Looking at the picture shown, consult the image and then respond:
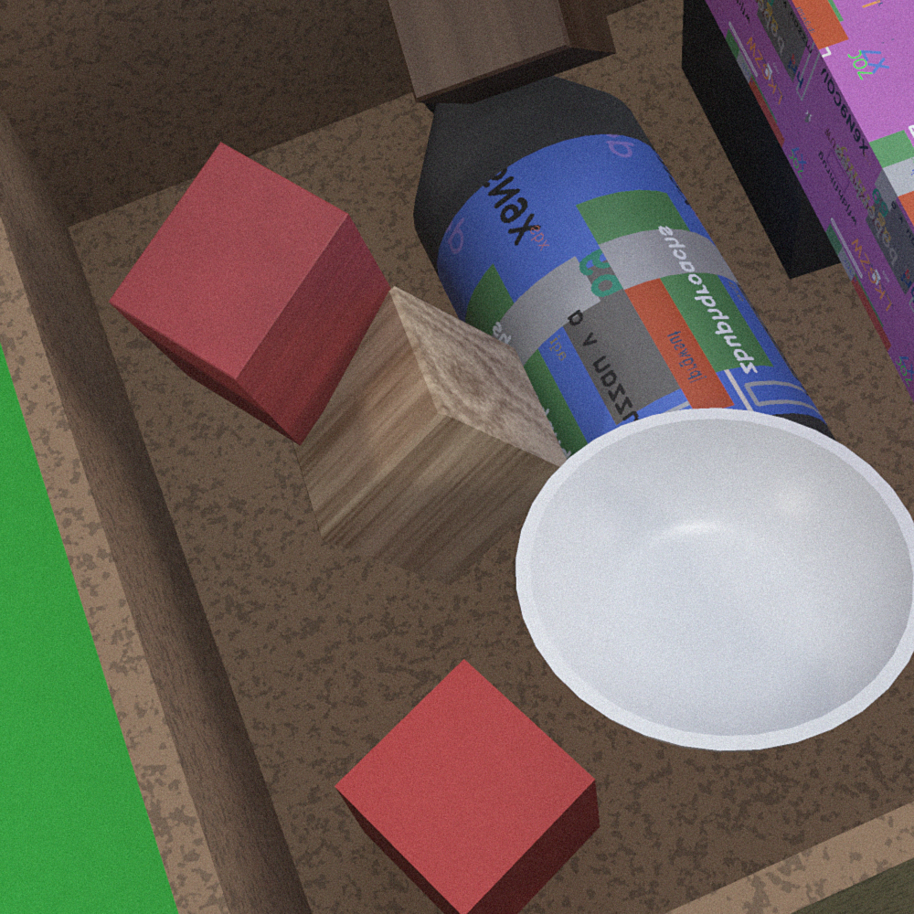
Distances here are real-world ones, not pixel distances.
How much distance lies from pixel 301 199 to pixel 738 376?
11.0cm

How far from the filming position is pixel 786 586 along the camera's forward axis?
12.85 inches

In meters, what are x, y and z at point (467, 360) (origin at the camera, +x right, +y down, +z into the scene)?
(0.002, -0.022, 0.353)

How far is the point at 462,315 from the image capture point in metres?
0.403

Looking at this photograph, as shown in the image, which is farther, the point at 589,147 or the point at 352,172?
the point at 352,172

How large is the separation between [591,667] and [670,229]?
12.3 centimetres

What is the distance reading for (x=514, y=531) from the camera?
415mm

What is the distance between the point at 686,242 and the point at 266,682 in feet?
0.514

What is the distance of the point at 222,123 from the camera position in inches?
18.50

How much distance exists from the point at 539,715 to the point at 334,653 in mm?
57

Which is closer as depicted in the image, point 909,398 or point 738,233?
point 909,398

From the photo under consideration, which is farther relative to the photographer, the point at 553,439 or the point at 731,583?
the point at 553,439

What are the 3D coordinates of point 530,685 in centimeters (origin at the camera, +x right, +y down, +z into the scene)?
(1.9, 5.9, 39.4)

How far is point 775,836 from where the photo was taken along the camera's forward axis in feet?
1.213

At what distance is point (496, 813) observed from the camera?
338 millimetres

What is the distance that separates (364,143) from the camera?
0.483m

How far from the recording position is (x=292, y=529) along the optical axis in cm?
42.3
